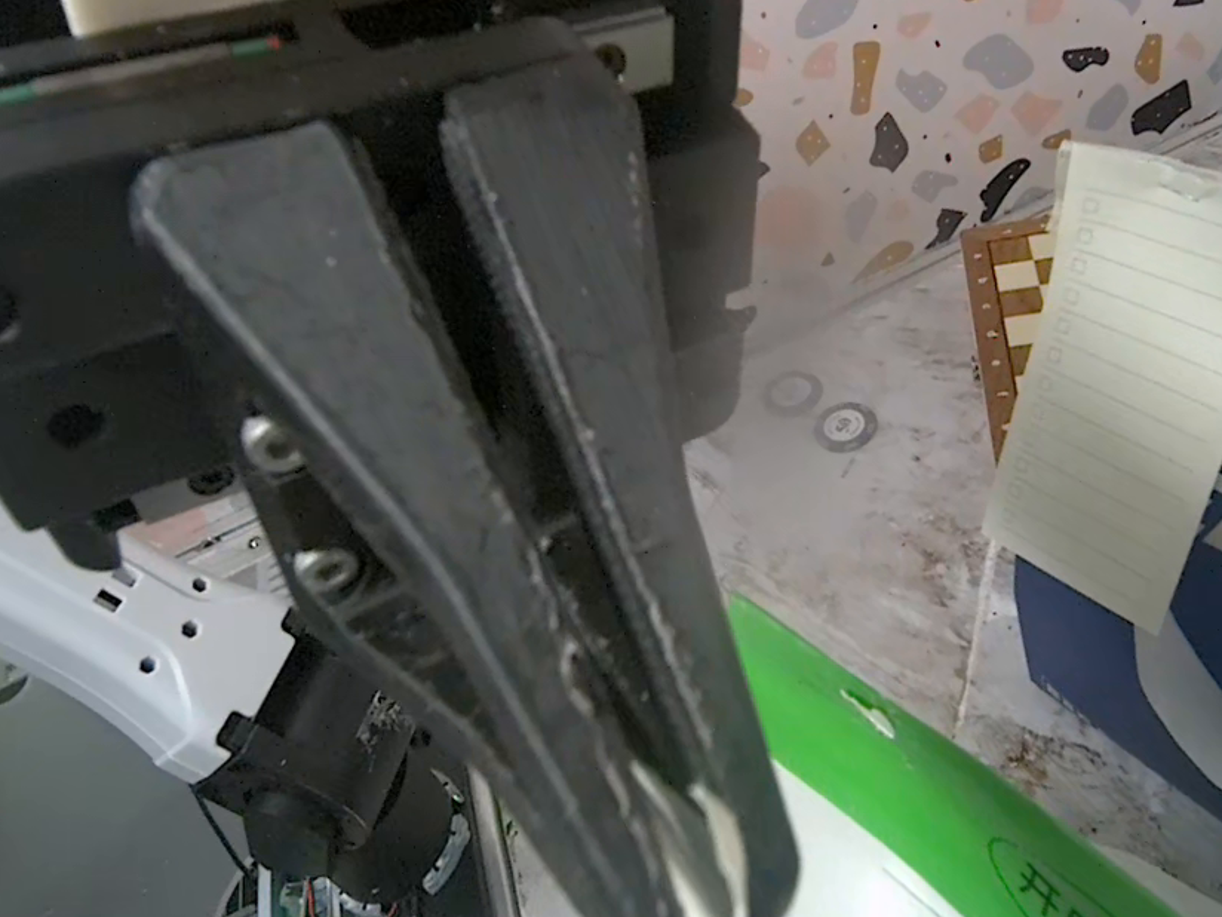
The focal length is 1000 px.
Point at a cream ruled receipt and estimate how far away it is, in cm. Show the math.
Pixel: (1176, 245)
Edge pixels: (1073, 586), (1191, 169)
Size in the image = sqrt((1191 - 1073)^2 + (586 - 169)^2) = 433 px
Real size ≈ 13.6 cm
Distance from the camera = focal length * real size / size in the image = 1000 * 13.6 / 433 = 31.4 cm
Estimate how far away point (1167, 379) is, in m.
0.311
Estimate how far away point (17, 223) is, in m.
0.091
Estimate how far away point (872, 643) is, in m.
0.526
